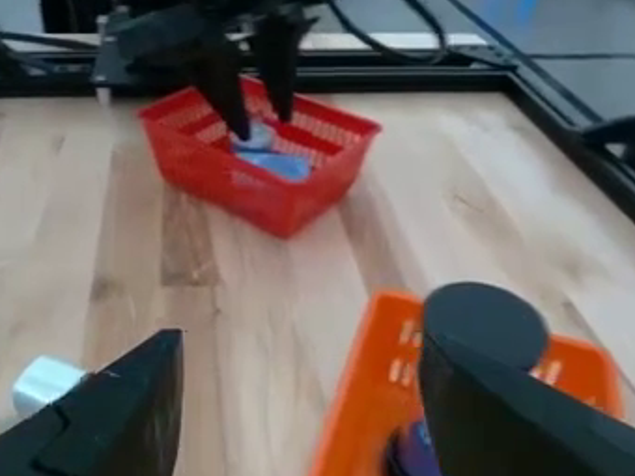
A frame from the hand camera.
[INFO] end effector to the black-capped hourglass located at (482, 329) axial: 104 millimetres
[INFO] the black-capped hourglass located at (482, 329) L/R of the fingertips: right
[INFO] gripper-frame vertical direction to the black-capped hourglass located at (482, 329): down
